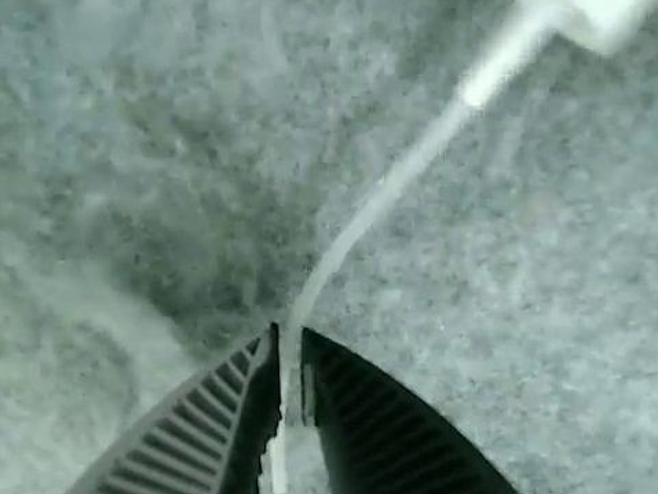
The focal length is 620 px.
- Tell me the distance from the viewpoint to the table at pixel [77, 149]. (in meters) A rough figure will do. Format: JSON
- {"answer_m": 0.12}
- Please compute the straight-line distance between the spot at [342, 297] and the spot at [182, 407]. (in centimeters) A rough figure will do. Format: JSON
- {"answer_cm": 5}
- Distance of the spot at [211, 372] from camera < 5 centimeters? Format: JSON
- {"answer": false}
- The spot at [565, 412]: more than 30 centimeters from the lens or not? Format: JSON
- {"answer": false}
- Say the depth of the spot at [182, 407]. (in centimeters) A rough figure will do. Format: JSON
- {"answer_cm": 10}
